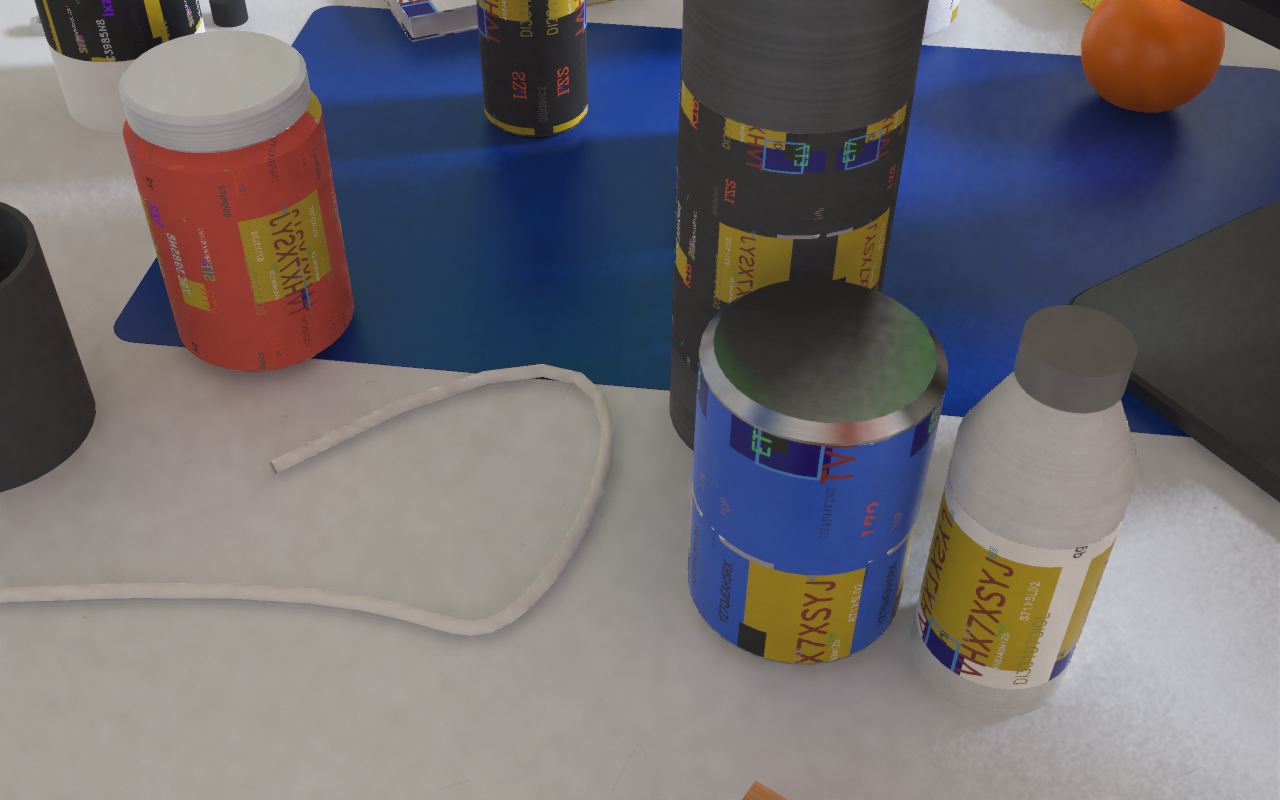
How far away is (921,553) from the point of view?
49.3 centimetres

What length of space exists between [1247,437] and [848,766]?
0.217m

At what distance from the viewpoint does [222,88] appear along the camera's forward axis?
1.617 feet

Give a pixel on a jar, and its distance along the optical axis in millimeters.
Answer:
(238, 197), 498 millimeters

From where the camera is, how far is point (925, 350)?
1.331ft

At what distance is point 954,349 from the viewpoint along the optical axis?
0.576 m

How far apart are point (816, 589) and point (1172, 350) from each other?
227 millimetres

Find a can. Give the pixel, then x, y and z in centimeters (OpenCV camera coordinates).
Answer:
(810,466), at (4.8, 1.9, 38.9)

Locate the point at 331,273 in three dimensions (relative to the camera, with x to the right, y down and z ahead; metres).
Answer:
(-0.123, -0.051, 0.548)

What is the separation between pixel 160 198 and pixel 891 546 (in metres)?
0.291

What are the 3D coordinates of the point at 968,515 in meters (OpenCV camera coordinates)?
(0.095, 0.033, 0.396)

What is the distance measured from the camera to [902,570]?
446mm

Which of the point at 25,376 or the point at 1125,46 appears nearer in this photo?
the point at 25,376

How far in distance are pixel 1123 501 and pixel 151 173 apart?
0.349 metres

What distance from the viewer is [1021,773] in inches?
16.79

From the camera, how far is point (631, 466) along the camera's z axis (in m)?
0.523

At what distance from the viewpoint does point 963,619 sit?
420 millimetres

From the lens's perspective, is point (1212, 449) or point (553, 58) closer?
point (1212, 449)

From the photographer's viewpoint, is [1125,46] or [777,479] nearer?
[777,479]
